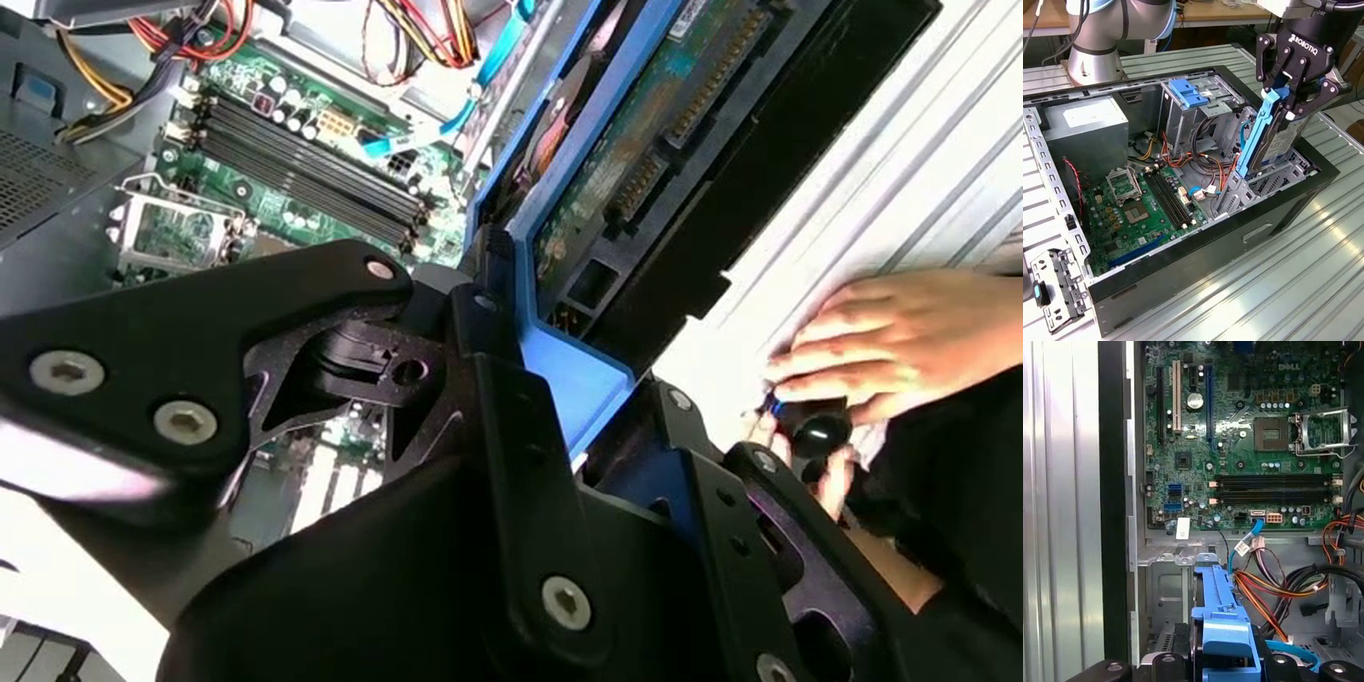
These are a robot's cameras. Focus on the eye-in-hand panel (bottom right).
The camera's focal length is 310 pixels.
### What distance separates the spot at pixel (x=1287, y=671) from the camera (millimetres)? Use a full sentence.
The camera sees the spot at pixel (x=1287, y=671) at a depth of 102 mm.

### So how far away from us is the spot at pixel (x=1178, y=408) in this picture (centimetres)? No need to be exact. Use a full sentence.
Relative to the camera, the spot at pixel (x=1178, y=408) sits at a depth of 38 cm.

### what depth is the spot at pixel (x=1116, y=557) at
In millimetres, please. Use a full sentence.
In camera coordinates, the spot at pixel (x=1116, y=557) has a depth of 244 mm.

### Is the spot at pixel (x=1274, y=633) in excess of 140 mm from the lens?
yes

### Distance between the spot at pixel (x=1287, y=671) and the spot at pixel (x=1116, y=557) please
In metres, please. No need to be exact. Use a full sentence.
Measured point to point, the spot at pixel (x=1287, y=671) and the spot at pixel (x=1116, y=557) are 0.17 m apart.

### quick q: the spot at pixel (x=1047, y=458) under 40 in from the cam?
yes

